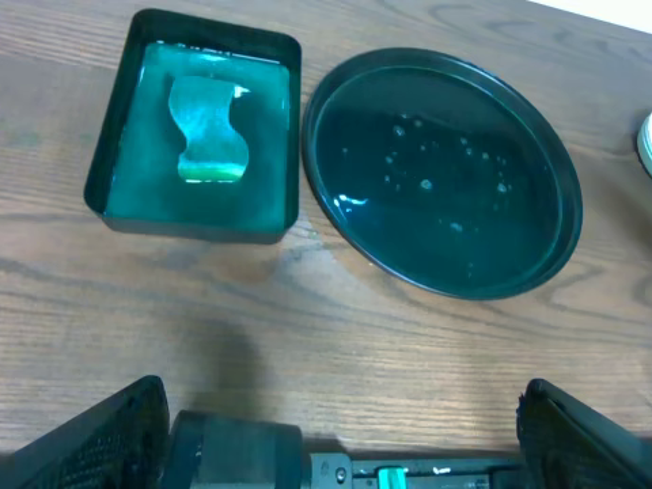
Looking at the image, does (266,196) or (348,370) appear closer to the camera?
(348,370)

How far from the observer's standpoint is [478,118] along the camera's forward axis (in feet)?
1.926

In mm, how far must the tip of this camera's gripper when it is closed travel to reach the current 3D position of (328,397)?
314

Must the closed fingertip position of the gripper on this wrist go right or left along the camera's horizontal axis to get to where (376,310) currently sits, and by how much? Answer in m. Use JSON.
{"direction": "right", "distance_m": 0.048}

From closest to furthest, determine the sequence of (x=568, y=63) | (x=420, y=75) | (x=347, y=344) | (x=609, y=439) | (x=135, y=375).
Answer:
(x=609, y=439), (x=135, y=375), (x=347, y=344), (x=420, y=75), (x=568, y=63)

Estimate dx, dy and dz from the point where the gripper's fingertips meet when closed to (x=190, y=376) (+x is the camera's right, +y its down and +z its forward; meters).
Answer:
(-0.116, 0.077, 0.279)

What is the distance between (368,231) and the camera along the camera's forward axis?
0.471 metres

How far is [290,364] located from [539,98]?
1.781 feet

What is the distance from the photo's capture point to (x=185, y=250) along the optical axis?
42.2 centimetres

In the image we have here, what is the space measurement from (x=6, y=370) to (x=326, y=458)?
25.8cm

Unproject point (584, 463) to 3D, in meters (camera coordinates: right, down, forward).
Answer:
(0.043, 0.036, 0.070)

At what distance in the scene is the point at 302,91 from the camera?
0.545m

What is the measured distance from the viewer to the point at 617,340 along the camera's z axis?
486 mm

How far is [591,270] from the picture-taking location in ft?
1.715

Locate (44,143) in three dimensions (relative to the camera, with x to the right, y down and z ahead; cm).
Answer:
(-27.4, -9.8, 43.8)

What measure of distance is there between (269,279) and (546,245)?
330mm

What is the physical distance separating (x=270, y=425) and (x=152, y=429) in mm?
272

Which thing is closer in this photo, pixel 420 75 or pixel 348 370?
pixel 348 370

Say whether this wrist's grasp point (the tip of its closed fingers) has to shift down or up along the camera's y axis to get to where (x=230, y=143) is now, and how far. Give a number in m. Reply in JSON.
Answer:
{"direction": "up", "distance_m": 0.136}

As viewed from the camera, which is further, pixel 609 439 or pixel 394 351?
pixel 394 351

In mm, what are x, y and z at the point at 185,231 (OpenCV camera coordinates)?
(-129, -12, 413)

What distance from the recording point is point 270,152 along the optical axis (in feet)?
1.603

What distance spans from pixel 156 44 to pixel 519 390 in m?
0.551

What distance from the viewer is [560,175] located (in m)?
0.566

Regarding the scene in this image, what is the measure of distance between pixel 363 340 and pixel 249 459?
0.228m

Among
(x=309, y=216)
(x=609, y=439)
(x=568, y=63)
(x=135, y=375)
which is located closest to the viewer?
(x=609, y=439)

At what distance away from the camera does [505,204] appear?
52.9 centimetres
